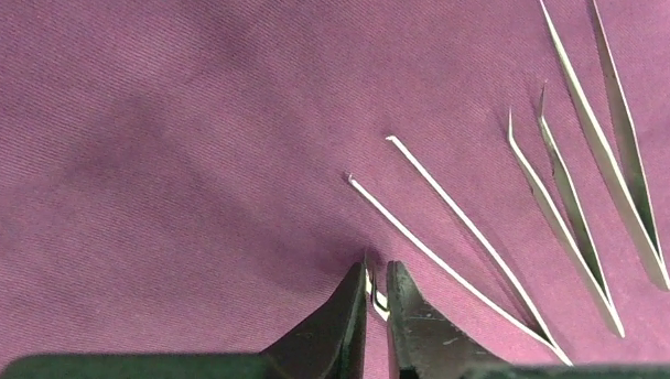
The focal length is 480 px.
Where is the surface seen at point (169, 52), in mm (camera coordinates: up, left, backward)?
(32, 39, -118)

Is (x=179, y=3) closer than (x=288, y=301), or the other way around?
(x=179, y=3)

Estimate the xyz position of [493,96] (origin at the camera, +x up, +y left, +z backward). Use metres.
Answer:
(0.029, -0.049, -0.144)

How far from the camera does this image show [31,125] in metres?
0.12

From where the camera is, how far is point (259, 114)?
128 mm

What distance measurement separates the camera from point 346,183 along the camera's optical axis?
0.14 metres

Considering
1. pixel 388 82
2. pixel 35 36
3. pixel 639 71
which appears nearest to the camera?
pixel 35 36

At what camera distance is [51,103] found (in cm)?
11.5

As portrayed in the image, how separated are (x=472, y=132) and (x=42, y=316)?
130 mm

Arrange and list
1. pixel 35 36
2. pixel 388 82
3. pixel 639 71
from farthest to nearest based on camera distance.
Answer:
pixel 639 71 → pixel 388 82 → pixel 35 36

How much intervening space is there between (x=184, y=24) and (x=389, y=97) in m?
0.06

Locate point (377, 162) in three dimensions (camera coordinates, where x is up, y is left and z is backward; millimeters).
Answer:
(8, -13, -141)

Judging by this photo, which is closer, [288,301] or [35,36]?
[35,36]

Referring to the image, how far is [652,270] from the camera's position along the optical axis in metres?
0.18

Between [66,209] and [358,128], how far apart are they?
77 mm

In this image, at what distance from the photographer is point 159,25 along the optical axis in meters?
0.12

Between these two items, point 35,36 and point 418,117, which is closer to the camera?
point 35,36

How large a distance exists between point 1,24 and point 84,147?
1.15 inches

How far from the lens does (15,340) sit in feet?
0.42

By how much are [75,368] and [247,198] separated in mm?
100

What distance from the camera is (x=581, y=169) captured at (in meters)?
0.16

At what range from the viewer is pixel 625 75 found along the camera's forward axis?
15.5 cm
